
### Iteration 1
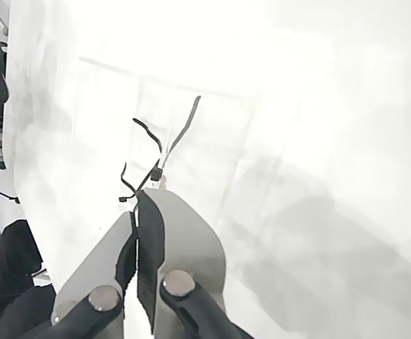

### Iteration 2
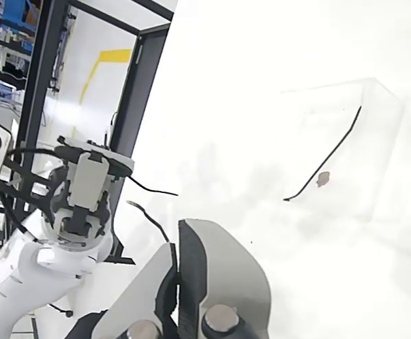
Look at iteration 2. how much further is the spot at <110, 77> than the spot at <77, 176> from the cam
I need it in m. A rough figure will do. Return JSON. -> {"estimate_m": 2.20}
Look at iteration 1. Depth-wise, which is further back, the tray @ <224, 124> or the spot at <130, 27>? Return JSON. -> {"estimate": "spot at <130, 27>"}
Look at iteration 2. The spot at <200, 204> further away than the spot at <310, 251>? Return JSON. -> {"estimate": true}
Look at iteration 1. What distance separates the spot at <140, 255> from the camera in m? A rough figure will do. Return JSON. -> {"estimate_m": 0.10}
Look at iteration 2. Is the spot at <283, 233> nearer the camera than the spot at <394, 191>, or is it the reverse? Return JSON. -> {"estimate": "spot at <394, 191>"}
